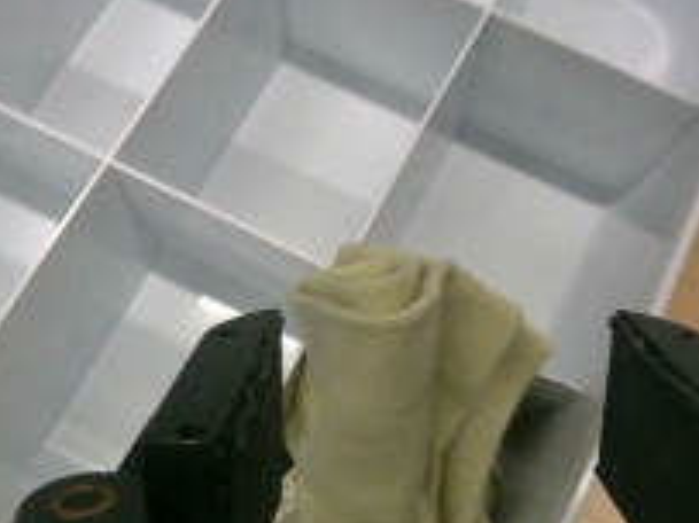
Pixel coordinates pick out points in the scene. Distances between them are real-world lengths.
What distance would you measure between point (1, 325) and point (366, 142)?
122mm

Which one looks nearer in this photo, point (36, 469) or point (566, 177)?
point (36, 469)

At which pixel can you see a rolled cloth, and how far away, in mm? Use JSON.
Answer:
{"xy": [401, 459], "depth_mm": 128}

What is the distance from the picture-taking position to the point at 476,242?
0.228 metres

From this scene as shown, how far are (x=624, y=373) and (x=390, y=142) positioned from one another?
0.159 meters

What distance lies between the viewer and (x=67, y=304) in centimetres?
18.9

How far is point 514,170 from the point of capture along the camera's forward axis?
0.236 metres

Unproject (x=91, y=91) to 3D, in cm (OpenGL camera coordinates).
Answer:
(-8.2, 5.4, -24.7)

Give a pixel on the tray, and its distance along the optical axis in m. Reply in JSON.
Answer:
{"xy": [84, 166], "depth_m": 0.191}

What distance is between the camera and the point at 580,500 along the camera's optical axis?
0.133 m

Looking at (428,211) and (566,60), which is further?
(428,211)

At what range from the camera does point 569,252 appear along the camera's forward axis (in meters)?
0.226

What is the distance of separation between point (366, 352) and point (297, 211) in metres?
0.120

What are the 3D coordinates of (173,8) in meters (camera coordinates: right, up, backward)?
(-0.058, 0.083, -0.257)

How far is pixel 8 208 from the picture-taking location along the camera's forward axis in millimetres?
233

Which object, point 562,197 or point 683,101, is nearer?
point 683,101

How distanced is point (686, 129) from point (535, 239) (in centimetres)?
5.5

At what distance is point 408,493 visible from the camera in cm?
12.9

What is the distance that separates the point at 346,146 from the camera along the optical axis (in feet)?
0.786
